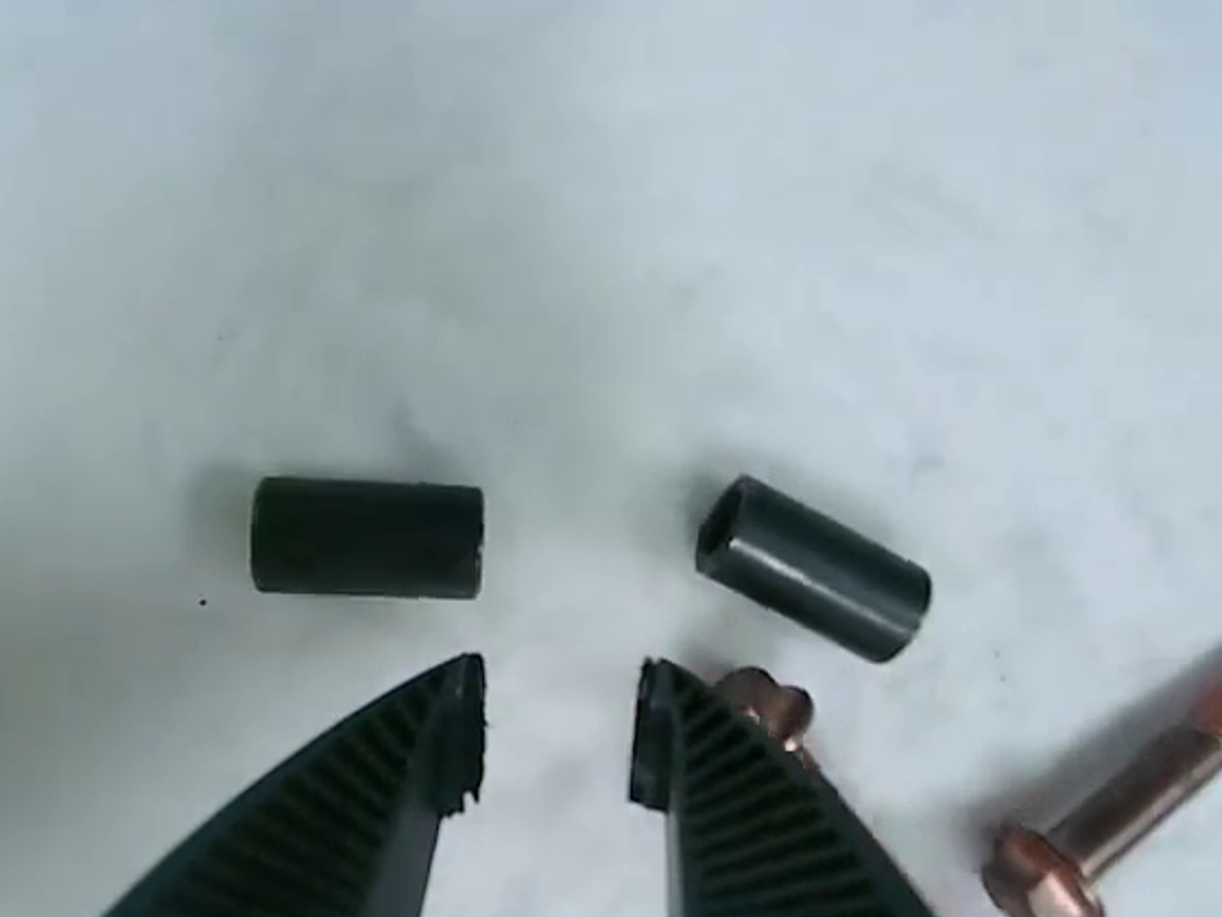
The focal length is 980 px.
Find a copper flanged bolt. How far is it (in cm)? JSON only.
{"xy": [1103, 826], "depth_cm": 15.6}
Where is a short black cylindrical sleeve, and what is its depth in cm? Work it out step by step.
Location: (367, 538)
Edges: (249, 533), (483, 544)
Apparent size = sqrt((483 - 249)^2 + (544 - 533)^2) = 234 px
Real size ≈ 3.4 cm
Depth = focal length * real size / apparent size = 980 * 3.4 / 234 = 14.2 cm
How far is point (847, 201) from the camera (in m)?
0.17
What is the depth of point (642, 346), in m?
0.16
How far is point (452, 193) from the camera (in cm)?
15.8
